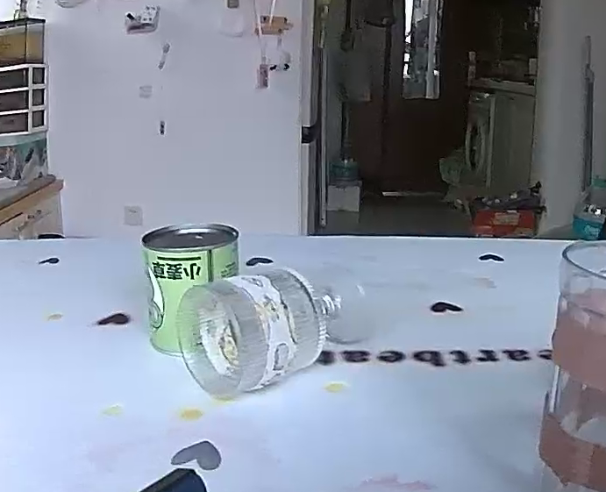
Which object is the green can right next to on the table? The clear goblet lying on its side.
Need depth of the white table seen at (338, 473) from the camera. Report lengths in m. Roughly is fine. The white table seen at (338, 473) appears at a camera distance of 0.3 m.
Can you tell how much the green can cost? No, I can't tell its price from the photo.
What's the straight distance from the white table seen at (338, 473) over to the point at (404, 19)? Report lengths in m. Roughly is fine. The segment joining the white table seen at (338, 473) and the point at (404, 19) has a length of 4.5 m.
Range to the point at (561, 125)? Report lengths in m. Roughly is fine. The point at (561, 125) is at a depth of 2.6 m.
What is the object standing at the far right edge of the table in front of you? It is a clear glass or cup with pinkish bands around it.
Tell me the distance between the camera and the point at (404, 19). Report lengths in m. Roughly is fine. In this image, the depth of the point at (404, 19) is roughly 4.5 m.
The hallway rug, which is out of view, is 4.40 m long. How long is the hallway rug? 4.40 m
